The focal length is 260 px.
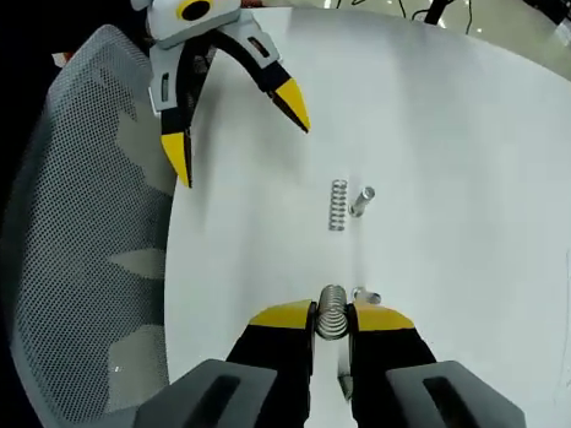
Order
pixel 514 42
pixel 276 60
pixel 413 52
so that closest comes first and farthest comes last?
pixel 276 60 → pixel 413 52 → pixel 514 42

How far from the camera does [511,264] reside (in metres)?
0.231

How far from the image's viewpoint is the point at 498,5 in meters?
1.450

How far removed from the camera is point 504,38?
127.4cm

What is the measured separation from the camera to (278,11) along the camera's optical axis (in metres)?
0.358

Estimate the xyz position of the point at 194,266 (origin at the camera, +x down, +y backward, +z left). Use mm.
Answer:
(57, -262, 98)

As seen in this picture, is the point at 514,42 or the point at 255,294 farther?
the point at 514,42

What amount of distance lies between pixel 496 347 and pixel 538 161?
29.9 cm

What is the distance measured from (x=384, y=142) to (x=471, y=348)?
27.3cm

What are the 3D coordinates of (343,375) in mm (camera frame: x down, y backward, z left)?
(167, -224, -52)

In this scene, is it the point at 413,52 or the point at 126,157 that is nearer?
the point at 126,157

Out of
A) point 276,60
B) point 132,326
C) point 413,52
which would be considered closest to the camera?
point 276,60

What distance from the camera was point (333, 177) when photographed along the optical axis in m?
0.275

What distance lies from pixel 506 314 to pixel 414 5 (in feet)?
7.098

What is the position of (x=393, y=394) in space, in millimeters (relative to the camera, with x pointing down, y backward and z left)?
(46, -49, -24)

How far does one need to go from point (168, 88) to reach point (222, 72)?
0.165 metres

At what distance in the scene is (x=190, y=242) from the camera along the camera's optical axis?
268mm

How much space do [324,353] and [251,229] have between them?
146 mm

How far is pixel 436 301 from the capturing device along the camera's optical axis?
0.766ft

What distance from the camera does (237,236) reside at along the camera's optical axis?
0.875 ft

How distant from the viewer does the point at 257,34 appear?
190 millimetres

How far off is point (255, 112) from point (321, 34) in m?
0.182

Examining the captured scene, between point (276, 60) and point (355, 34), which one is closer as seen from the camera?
point (276, 60)
